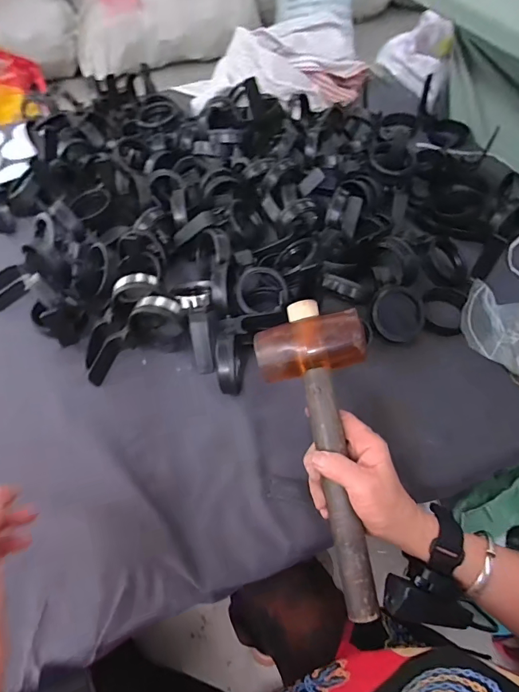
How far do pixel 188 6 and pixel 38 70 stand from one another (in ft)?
2.31

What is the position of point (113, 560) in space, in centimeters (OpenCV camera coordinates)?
(-14.3, 21.0, 37.6)

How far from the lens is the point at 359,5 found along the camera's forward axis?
225.2 centimetres

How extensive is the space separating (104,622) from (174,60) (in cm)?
225.9

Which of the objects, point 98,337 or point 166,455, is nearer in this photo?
point 166,455

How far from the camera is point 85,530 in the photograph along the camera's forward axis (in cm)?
39.0

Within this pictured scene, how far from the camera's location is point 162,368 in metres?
0.51

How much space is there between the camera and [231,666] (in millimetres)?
687

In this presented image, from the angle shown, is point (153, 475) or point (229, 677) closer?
point (153, 475)

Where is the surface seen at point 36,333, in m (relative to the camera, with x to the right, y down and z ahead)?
(-0.297, -0.013, 0.546)

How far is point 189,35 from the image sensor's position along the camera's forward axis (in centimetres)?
188.6

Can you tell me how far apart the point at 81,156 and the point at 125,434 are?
0.52m

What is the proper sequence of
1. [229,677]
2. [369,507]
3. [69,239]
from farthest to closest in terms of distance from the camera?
1. [229,677]
2. [69,239]
3. [369,507]

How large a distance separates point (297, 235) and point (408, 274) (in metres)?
0.16

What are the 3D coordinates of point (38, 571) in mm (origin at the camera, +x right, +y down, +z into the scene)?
(-211, 215, 365)

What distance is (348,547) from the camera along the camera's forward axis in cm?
34.7

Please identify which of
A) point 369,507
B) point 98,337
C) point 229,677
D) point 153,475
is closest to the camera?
point 369,507

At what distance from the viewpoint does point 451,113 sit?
87.8 cm

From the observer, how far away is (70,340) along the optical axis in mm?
517

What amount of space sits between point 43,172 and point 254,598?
662 mm

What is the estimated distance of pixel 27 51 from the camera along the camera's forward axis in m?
1.88

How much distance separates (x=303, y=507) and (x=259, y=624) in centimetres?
15.5

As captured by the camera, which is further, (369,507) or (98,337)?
(98,337)
